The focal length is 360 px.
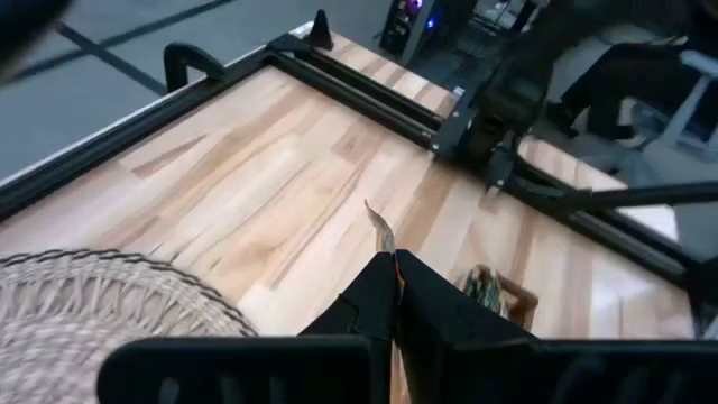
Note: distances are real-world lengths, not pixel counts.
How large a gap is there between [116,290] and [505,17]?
323.1 centimetres

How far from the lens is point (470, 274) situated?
0.36 meters

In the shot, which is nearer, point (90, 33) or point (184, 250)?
point (184, 250)

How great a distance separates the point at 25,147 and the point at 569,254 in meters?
1.80

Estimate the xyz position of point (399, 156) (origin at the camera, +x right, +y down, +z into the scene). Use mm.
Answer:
(58, -74, 549)

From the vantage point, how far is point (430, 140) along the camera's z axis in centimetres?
56.5

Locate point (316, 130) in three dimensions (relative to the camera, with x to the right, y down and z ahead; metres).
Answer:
(-0.066, -0.111, 0.538)

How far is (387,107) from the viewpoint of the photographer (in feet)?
1.96

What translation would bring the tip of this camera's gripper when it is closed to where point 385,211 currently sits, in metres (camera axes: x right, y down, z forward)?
(0.021, -0.012, 0.364)

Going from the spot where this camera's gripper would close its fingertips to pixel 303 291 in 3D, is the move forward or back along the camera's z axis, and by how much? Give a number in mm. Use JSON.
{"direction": "forward", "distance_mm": 266}

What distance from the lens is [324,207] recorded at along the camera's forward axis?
1.485 feet

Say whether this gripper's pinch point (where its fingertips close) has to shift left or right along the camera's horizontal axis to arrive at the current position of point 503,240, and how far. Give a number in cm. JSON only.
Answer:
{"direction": "right", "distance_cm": 18.3}

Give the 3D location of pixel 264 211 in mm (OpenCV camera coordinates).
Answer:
(-114, 7, 425)

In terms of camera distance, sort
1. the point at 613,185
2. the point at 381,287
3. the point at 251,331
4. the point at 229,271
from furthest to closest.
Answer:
the point at 613,185, the point at 229,271, the point at 251,331, the point at 381,287

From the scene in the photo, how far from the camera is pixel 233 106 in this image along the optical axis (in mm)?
525

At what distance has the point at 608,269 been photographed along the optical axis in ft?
1.69

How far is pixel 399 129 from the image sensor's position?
1.896 ft

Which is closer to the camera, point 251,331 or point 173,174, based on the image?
point 251,331

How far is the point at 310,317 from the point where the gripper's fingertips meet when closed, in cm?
27.4

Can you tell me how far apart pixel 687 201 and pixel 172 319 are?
597mm

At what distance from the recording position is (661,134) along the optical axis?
1888 millimetres

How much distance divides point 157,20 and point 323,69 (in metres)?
2.04

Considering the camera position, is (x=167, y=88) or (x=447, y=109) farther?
(x=447, y=109)

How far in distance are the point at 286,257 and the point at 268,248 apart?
2.2cm

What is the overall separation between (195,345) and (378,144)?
0.53 metres

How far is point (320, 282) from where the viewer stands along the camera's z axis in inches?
15.24

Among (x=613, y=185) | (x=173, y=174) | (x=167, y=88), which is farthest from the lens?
(x=613, y=185)
